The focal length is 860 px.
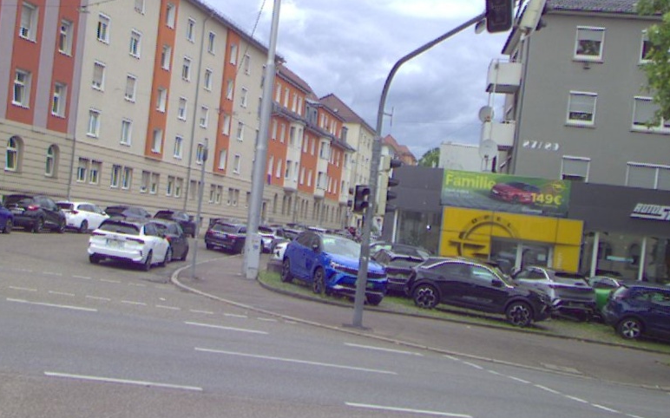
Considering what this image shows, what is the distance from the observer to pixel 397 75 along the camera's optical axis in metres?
18.1

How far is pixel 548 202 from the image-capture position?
35996mm

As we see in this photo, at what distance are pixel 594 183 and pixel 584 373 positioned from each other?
2339 centimetres

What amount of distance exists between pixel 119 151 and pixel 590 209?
2870 cm

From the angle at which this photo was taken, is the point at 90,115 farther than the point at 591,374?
Yes

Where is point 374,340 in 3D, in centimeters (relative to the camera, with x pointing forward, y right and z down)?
(1734, 74, 254)

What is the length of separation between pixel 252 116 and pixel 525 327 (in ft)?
171

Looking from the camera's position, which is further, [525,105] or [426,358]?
[525,105]

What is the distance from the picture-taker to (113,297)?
1694 centimetres

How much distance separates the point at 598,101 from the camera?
40021mm

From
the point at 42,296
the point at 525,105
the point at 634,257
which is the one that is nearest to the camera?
the point at 42,296

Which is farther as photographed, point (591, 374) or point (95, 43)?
point (95, 43)

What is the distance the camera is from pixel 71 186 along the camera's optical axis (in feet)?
154

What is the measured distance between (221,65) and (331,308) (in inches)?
1873

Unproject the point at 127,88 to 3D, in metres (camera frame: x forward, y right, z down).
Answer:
(52.44, -13.03, -7.25)

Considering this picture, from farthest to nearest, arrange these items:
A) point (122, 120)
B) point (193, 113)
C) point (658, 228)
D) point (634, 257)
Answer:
point (193, 113) > point (122, 120) > point (634, 257) > point (658, 228)

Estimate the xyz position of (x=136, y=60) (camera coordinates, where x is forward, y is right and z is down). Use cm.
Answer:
(5311, -1256, -905)

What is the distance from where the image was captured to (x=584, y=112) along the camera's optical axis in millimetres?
40106

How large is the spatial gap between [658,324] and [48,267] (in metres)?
17.0

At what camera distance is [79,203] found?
4827 centimetres

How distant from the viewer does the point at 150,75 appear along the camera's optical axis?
5511cm

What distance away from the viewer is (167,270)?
2706cm

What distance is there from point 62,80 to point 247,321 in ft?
107
